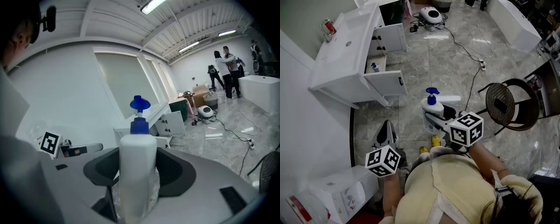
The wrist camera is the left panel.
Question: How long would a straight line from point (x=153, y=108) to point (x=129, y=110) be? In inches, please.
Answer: about 19.1 inches

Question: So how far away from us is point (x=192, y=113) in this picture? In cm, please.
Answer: about 153.4 centimeters

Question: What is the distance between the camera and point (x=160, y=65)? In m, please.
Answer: about 3.013 meters

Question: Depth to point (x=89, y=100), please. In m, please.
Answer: about 0.779 meters

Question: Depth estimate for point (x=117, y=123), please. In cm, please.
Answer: about 99.7 centimeters

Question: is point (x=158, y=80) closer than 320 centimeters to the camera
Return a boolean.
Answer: true

